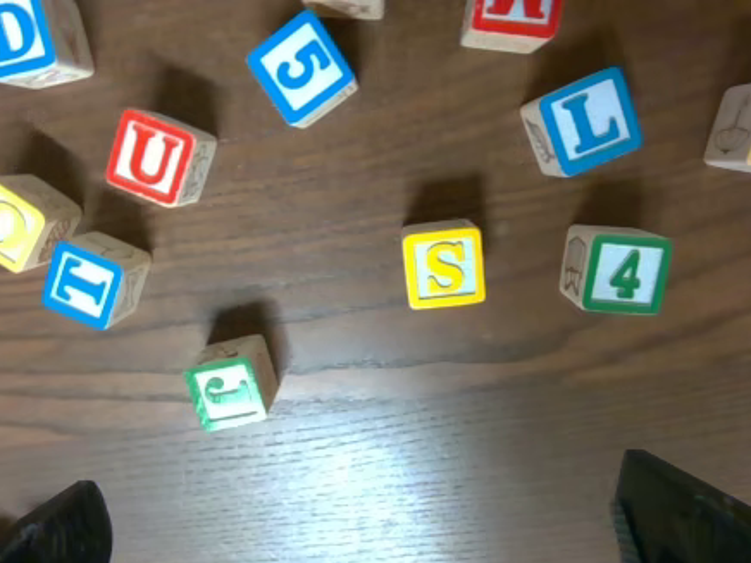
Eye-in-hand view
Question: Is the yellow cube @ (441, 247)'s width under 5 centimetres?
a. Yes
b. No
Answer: a

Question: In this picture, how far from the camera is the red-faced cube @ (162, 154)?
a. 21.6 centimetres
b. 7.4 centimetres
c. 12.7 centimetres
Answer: a

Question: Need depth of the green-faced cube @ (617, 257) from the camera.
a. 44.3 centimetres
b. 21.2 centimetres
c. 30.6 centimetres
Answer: b

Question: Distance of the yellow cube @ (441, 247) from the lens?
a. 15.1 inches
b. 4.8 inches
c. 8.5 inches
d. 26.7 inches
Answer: c

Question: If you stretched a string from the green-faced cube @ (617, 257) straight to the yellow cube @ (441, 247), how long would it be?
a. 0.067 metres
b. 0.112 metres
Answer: a

